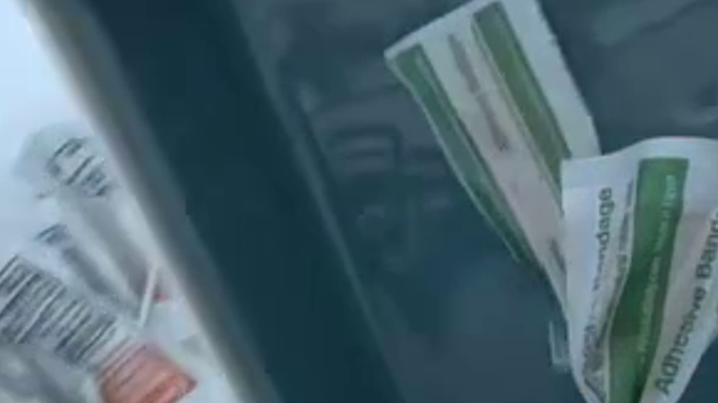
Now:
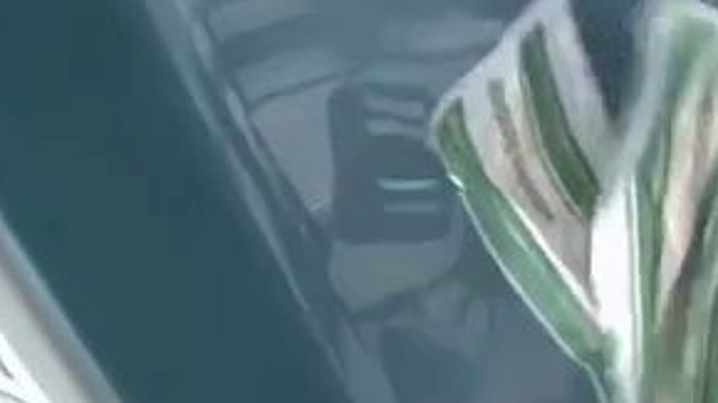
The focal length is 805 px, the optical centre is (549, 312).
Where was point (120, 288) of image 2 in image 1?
[210, 184]
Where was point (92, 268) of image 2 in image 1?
[193, 164]
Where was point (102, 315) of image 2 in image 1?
[201, 199]
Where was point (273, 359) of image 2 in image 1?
[308, 270]
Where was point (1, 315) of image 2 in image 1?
[134, 185]
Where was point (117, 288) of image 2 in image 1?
[208, 183]
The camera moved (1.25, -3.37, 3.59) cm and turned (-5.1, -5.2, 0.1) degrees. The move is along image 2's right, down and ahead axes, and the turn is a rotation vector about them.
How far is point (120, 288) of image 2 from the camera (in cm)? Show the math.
In image 1: (210, 184)
Lens distortion: small
Corrected for the turn = (210, 184) rotated by (5.1, 5.2, -0.1) degrees = (288, 115)
Parallax in y = 115 - 288 = -173 px
Pixels from centre = 115 - 312 = -197 px
Depth = (focal length × move down - pixels from centre × move ahead) / parallax = (805 × (-3.37) - (-197) × 3.59) / (-173) = (-2712.85 - (-707.23)) / (-173) = -2005.62 / (-173) = 11.6 cm
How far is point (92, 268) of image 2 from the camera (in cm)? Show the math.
In image 1: (193, 164)
Lens distortion: small
Corrected for the turn = (193, 164) rotated by (5.1, 5.2, -0.1) degrees = (271, 96)
Parallax in x = 271 - 92 = 179 px
Pixels from centre = 271 - 549 = -278 px
Depth = (focal length × move right - pixels from centre × move ahead) / parallax = (805 × 1.25 - (-278) × 3.59) / 179 = (1006.25 - (-998.02)) / 179 = 2004.27 / 179 = 11.2 cm
